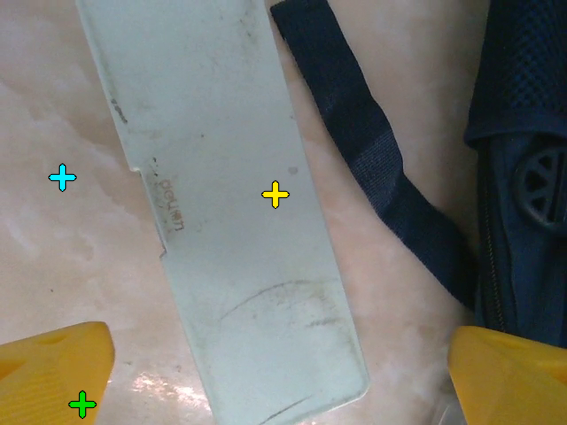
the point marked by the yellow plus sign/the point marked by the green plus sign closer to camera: the point marked by the green plus sign
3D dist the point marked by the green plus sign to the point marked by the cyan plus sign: 94 millimeters
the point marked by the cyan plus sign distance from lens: 141 millimeters
